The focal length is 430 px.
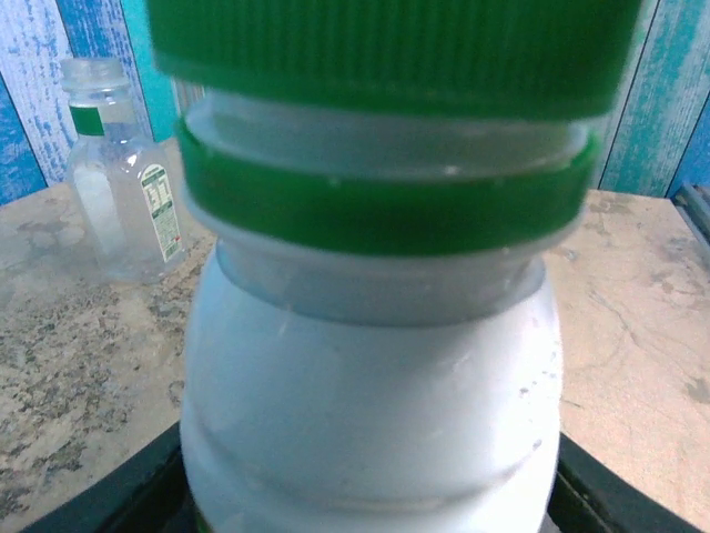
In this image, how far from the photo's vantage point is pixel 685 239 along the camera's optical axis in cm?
42.3

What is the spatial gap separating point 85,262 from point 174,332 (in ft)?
0.46

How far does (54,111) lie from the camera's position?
523mm

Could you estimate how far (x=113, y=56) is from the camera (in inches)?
23.06

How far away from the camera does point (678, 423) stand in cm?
23.9

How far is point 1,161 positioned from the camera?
477 mm

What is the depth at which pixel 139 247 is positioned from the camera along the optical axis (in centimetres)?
33.4

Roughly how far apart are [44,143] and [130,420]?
443 mm

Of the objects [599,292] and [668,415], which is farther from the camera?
[599,292]

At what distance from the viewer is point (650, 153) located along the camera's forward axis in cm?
54.6

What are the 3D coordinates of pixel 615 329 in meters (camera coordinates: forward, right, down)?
(0.307, 0.185, 0.044)

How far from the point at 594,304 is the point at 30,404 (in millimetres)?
382

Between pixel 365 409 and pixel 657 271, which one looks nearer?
pixel 365 409

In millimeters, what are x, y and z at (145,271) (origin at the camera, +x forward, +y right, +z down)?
(347, -170, 4)

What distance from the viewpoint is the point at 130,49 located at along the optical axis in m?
0.61

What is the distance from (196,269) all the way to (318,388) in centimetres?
35.3

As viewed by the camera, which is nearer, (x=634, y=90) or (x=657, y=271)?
(x=657, y=271)
